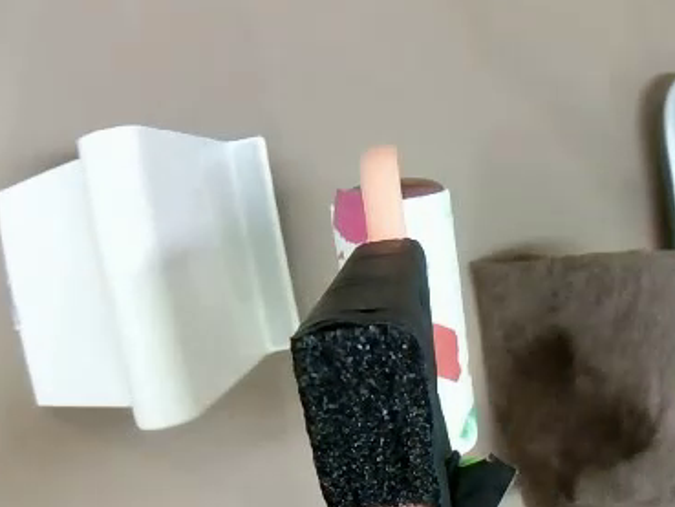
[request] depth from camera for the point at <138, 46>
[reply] 31.6 centimetres
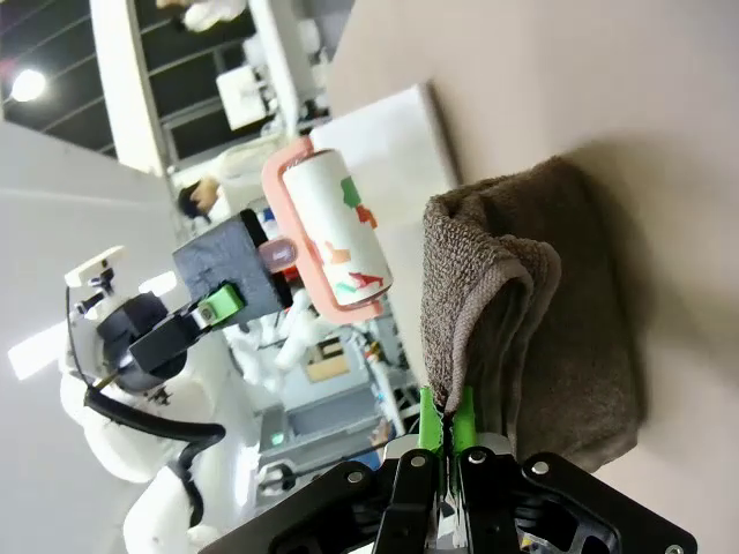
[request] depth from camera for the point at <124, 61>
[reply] 452.2 centimetres
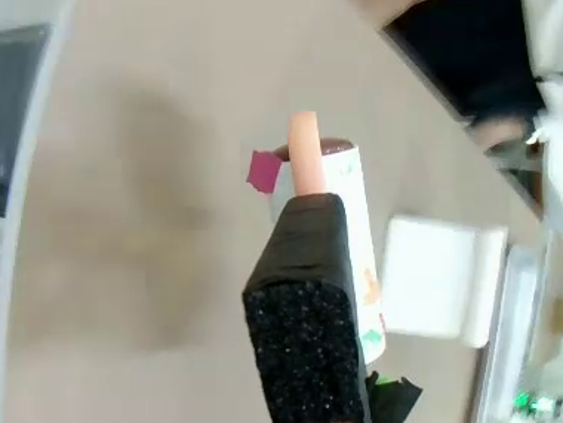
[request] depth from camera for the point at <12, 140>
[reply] 62.8 centimetres
